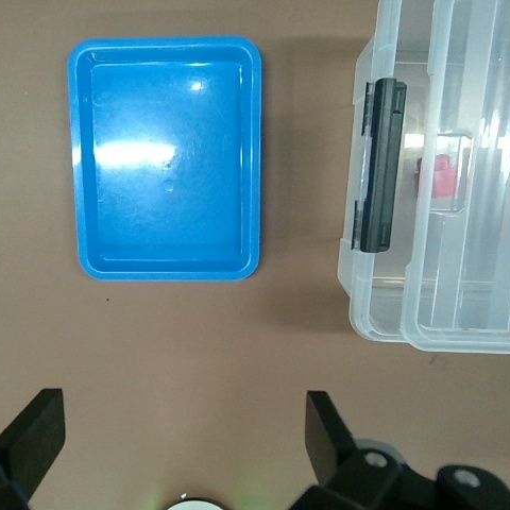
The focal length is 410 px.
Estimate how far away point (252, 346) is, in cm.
64.8
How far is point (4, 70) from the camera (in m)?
0.584
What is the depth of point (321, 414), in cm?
13.0
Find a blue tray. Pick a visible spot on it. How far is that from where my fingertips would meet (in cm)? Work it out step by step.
Where the fingertips would meet: pixel (184, 415), depth ≈ 16.4 cm
Blue tray: pixel (166, 111), depth ≈ 58.9 cm
Ahead = object depth - fingertip depth = 58.9 - 16.4 = 42.5 cm
Right of the fingertips ≈ -5.3 cm
Down from the fingertips ≈ -27.5 cm
Distance = √(ahead² + right² + down²) = √(42.5² + (-5.3)² + (-27.5)²) = 50.9 cm
